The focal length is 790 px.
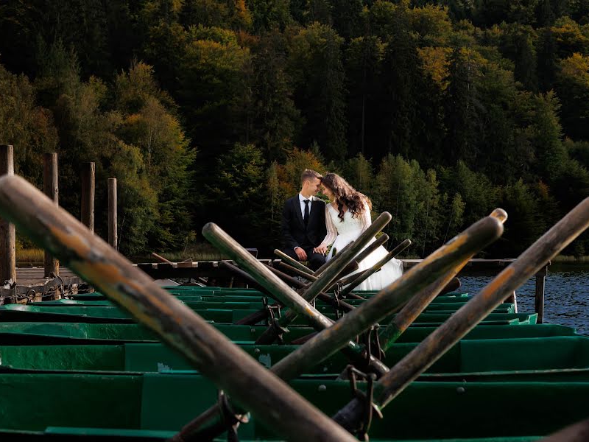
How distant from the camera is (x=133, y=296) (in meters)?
1.47

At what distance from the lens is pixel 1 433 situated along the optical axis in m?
2.10

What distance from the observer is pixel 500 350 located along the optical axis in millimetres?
4062

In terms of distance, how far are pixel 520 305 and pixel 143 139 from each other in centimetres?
3907

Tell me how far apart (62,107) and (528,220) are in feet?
125

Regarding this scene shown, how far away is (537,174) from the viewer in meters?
78.6

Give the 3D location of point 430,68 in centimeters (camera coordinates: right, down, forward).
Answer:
(1368, -1539, 7944)

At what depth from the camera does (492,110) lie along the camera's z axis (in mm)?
79682

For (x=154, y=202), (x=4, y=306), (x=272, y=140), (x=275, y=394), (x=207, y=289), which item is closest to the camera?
(x=275, y=394)

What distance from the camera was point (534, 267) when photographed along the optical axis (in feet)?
7.77

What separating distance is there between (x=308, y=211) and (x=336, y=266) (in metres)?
6.01

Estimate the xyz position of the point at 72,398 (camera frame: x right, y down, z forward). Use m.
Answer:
(-0.83, 0.67, 2.94)

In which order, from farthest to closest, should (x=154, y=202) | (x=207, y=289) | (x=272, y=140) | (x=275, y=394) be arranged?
(x=272, y=140) > (x=154, y=202) > (x=207, y=289) > (x=275, y=394)

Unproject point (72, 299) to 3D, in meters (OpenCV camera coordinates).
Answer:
(-2.05, 0.72, 7.22)

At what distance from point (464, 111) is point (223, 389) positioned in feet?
257

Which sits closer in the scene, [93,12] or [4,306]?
[4,306]

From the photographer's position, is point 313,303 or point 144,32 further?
point 144,32

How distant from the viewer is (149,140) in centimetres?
5956

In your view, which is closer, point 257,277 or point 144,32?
point 257,277

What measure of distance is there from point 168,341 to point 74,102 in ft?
182

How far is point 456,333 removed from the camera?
7.63 feet

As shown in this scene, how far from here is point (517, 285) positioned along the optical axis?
7.76 ft

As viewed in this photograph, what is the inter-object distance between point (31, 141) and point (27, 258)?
53.9 feet
